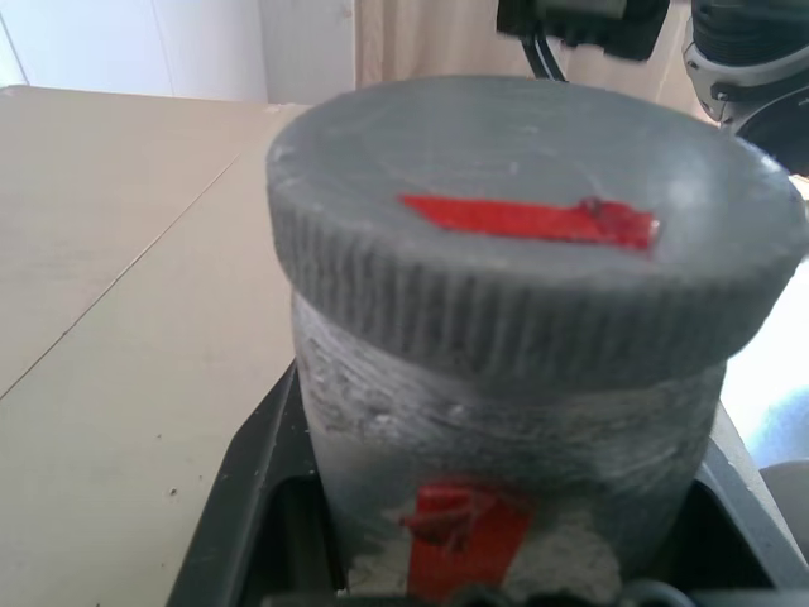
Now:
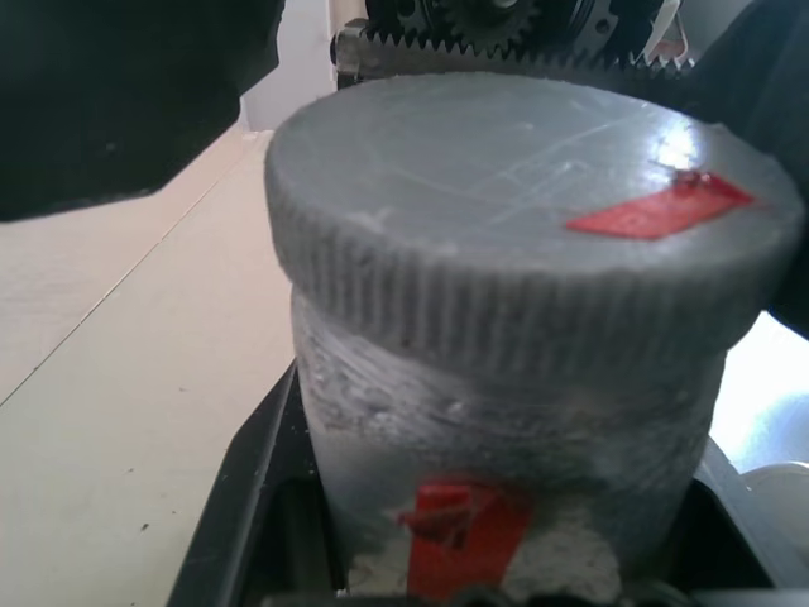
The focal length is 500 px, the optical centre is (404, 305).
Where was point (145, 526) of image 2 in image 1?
[173, 492]
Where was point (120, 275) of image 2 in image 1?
[144, 244]
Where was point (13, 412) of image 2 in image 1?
[43, 375]
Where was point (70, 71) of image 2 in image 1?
moved
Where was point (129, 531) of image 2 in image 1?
[155, 498]
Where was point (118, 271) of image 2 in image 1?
[142, 240]
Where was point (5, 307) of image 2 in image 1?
[33, 272]
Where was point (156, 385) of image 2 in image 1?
[180, 354]
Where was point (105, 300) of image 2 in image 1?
[130, 269]
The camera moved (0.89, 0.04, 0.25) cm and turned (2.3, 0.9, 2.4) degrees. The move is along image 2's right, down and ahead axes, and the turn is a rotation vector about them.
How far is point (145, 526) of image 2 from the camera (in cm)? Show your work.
Same point in image 1: (173, 492)
Lens distortion: small
With the camera's turn undone = (173, 492) rotated by (-2.3, -0.9, -2.4) degrees = (168, 527)
Shift in x = 168 - 145 = 23 px
Pixels from centre = 168 - 404 = -236 px
Depth = (focal length * move right - pixels from centre * move ahead) / shift = (500 * 0.89 - (-236) * 0.25) / 23 = (445 - (-59)) / 23 = 504 / 23 = 21.9 cm
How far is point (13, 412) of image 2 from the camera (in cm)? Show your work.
Same point in image 1: (43, 375)
Lens distortion: too large to triangulate
Estimated depth ≈ 26.7 cm
